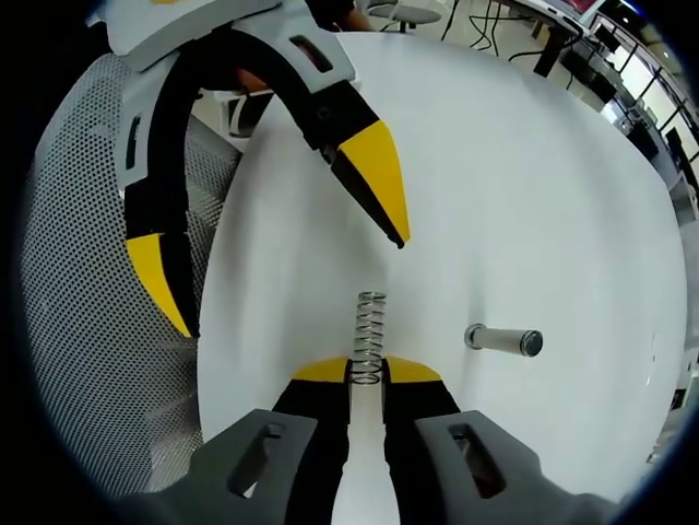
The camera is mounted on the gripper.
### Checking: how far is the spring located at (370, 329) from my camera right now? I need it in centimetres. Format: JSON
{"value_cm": 12.8}

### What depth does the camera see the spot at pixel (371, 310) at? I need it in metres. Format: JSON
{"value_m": 0.129}

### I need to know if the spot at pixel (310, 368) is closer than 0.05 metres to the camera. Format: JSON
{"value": false}

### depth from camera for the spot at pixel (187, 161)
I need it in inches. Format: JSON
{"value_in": 5.0}

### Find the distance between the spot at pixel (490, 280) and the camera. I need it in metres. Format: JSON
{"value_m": 0.137}

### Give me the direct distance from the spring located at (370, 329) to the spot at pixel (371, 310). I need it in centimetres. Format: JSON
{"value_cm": 1.1}

